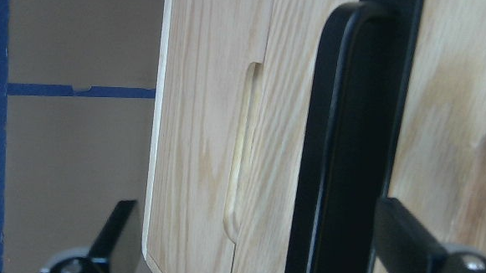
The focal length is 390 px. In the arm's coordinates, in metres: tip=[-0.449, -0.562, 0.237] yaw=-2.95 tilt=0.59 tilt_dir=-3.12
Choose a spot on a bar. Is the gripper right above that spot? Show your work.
Bar: pixel (329, 167)
Going straight down, the gripper lands at: (100, 95)
Gap right in the picture ≈ 0.022 m
Gap up in the picture ≈ 0.019 m (measured in the arm's xy plane; from this camera angle, the point appears below the landing spot)
Picture right, in the arm's axes = (cos(yaw), sin(yaw)) = (cos(-2.95), sin(-2.95)) = (-0.982, -0.190)
Picture up, in the arm's axes = (-sin(yaw), cos(yaw)) = (0.190, -0.982)
Move = gap right × picture right + gap up × picture up = 0.022 × (-0.982, -0.190) + 0.019 × (0.190, -0.982) = (-0.018, -0.023) m
Target = tip + move = (-0.449, -0.562) + (-0.018, -0.023) = (-0.467, -0.585) m
Length of the move = √((-0.018)² + (-0.023)²) = 0.029 m
Lined up (within 0.02 m)? 0.029 ≥ 0.02, so no
